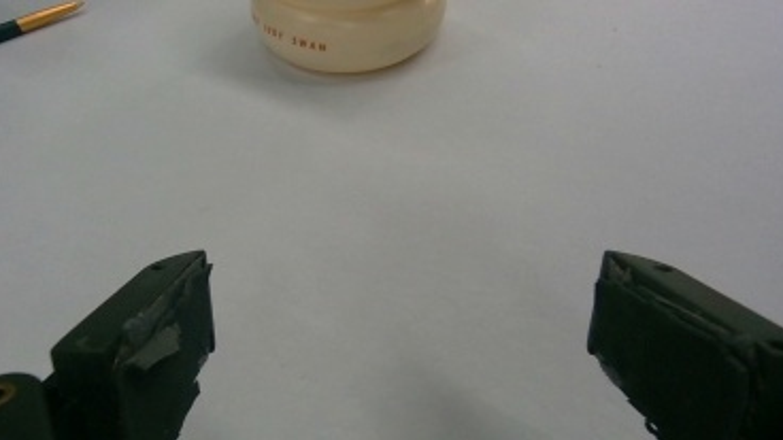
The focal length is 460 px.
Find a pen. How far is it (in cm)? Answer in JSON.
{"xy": [1, 32], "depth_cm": 27.1}
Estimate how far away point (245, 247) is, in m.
0.18
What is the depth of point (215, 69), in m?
0.25
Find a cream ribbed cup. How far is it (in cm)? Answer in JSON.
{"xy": [332, 37], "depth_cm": 21.3}
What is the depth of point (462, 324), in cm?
15.5
